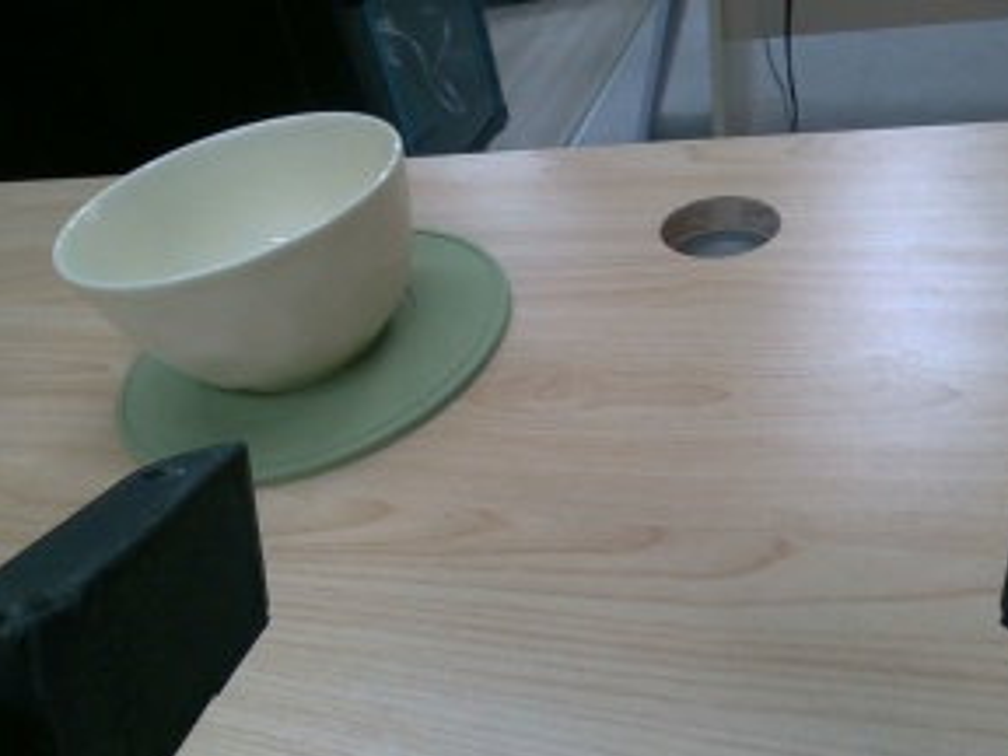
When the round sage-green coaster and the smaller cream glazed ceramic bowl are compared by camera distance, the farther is the round sage-green coaster.
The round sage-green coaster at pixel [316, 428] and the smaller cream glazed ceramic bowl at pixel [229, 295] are 2.2 inches apart.
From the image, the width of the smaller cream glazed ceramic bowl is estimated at 3.9 inches.
